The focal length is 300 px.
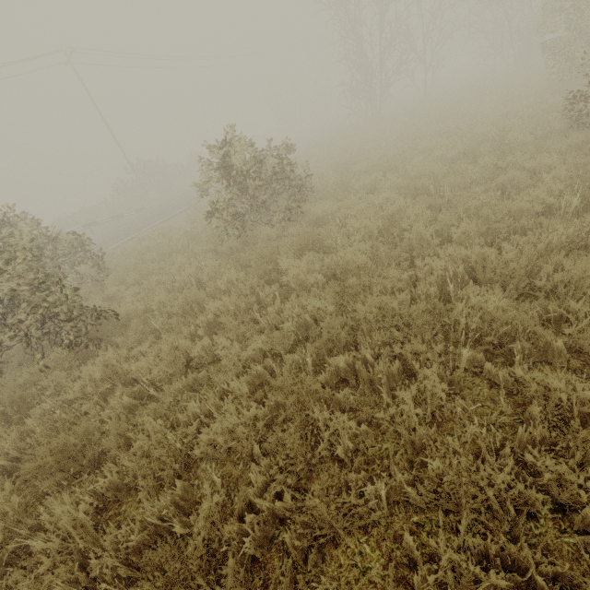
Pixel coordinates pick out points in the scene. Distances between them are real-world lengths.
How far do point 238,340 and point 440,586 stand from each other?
365 cm

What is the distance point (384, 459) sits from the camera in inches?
107

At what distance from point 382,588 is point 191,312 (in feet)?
15.8

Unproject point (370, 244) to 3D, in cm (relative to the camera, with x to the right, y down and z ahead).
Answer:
(142, -95, 559)

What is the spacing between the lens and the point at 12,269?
4879mm

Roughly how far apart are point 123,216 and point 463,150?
22184mm

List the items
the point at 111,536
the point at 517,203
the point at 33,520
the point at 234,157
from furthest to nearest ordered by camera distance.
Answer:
the point at 234,157
the point at 517,203
the point at 33,520
the point at 111,536

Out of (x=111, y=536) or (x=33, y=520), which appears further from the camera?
(x=33, y=520)

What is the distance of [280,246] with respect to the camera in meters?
7.27

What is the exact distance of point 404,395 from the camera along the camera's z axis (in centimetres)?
266

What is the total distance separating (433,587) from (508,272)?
3.39 meters

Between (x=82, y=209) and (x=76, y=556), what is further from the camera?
(x=82, y=209)

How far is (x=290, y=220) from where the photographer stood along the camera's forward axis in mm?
8273

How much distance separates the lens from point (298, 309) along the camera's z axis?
15.2ft

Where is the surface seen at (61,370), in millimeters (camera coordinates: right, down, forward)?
(-4202, 1351, 5305)

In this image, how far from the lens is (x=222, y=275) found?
6.34m

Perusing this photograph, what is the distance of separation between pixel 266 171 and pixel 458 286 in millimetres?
5882

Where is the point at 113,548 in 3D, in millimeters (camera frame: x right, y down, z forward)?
(-1575, 2200, 2564)

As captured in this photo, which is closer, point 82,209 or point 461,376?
point 461,376

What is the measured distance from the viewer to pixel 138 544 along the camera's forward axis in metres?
2.66

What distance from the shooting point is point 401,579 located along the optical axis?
2.04 meters

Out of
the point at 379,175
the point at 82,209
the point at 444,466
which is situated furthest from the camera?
the point at 82,209

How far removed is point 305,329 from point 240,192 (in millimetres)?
5323
